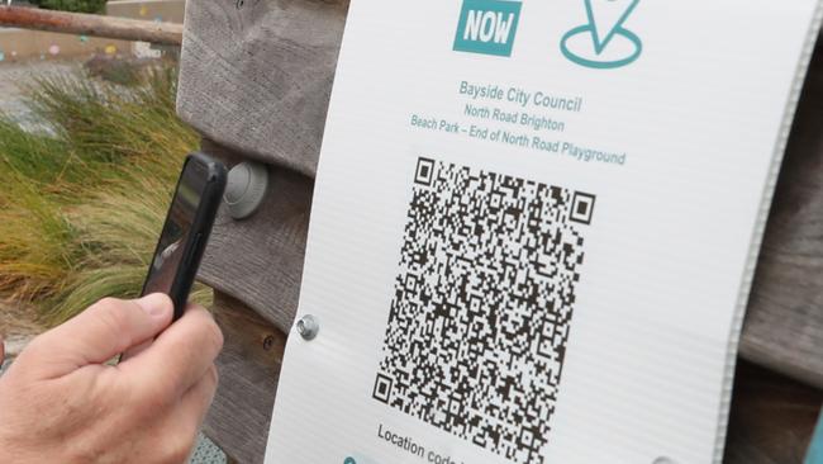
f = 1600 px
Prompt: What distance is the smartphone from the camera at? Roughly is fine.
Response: 107 cm

